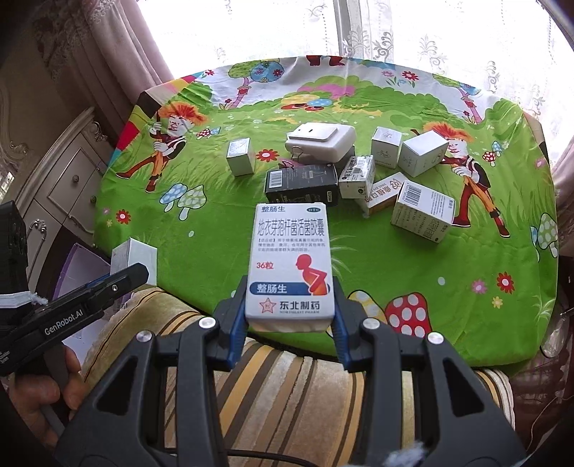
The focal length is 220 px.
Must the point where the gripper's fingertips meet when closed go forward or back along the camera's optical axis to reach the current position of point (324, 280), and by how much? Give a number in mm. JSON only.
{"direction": "back", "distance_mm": 31}

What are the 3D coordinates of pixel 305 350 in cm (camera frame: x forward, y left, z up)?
(19.4, -1.4, -12.6)

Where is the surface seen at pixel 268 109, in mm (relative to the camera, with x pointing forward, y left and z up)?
(451, 51, 258)

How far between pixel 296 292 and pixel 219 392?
0.365 ft

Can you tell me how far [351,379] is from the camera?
0.141m

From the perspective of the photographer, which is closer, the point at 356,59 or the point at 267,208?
the point at 267,208

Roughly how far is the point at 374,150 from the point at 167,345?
1.022 ft

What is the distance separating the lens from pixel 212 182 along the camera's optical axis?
0.332m

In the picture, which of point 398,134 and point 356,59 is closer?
point 398,134

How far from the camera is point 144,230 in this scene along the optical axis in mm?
304

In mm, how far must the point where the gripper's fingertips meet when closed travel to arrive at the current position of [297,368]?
84

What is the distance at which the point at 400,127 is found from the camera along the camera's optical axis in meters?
0.346

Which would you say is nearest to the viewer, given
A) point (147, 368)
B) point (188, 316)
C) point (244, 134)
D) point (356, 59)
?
point (147, 368)

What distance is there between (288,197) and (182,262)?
16.1cm

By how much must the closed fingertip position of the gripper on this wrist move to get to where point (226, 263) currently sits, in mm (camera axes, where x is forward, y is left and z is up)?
(122, 77, -11)

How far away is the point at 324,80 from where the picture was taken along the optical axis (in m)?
0.472

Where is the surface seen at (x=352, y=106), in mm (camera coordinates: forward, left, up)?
(406, -129, 245)

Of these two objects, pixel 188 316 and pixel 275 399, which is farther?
pixel 188 316

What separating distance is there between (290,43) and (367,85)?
298 millimetres

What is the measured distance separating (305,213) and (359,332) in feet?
0.226

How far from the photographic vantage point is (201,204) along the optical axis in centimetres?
31.0

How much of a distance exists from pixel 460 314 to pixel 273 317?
0.212 m

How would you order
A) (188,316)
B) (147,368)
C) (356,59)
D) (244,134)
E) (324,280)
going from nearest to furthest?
(147,368)
(324,280)
(188,316)
(244,134)
(356,59)

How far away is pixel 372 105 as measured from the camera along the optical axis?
15.63 inches

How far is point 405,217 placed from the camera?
222mm

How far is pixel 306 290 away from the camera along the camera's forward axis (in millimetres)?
95

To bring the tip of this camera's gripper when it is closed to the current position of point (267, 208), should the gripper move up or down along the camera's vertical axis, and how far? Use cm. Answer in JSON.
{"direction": "up", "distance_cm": 4.4}
